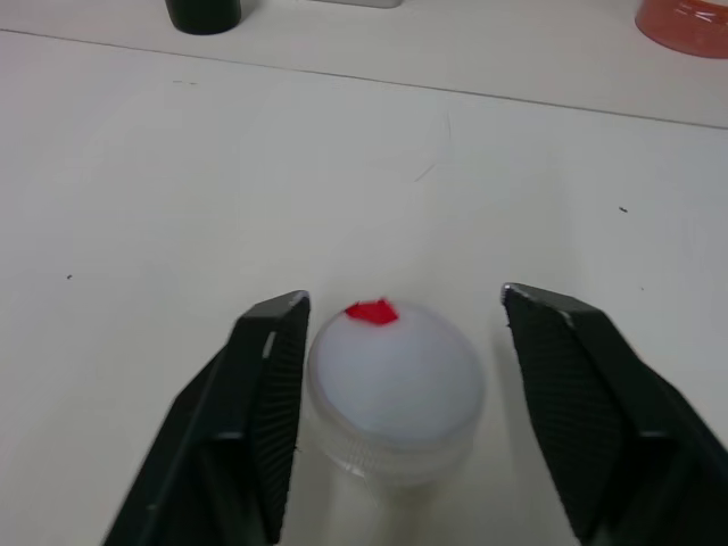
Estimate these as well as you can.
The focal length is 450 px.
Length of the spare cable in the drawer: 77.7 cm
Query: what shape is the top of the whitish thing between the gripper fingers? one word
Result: Round
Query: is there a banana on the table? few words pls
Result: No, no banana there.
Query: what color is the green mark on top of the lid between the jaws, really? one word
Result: Red
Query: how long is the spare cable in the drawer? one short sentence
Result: The spare cable is 77.7 cm long.
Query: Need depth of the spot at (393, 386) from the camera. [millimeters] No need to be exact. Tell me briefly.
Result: Its depth is about 88 mm.
